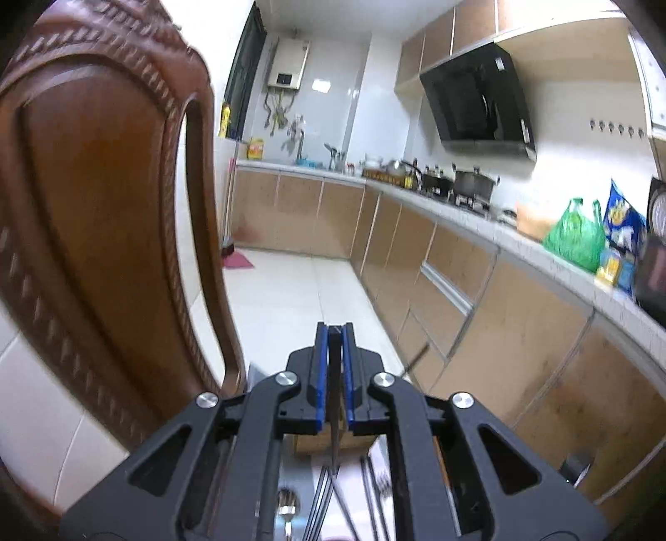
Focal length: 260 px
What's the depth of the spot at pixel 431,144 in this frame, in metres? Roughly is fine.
Roughly 2.03m.
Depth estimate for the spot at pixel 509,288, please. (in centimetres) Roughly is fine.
Roughly 63cm.
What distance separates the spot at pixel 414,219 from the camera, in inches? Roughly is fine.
Roughly 50in.
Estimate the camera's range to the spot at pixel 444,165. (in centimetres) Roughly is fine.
Roughly 185cm.
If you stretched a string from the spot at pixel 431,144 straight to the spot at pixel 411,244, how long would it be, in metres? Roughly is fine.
Roughly 1.33m.
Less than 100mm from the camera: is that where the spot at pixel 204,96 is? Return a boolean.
False
